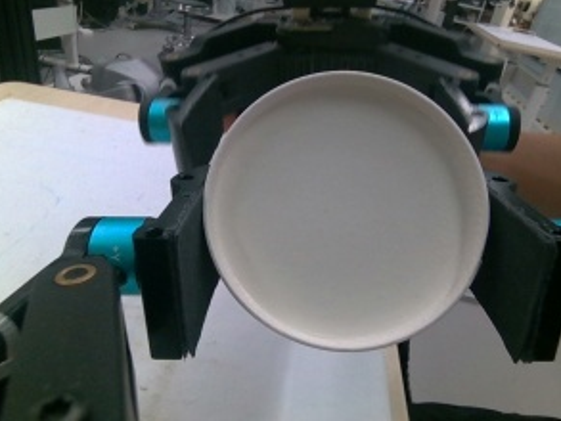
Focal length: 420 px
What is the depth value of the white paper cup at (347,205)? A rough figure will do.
about 9 centimetres

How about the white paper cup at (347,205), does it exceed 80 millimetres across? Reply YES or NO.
NO

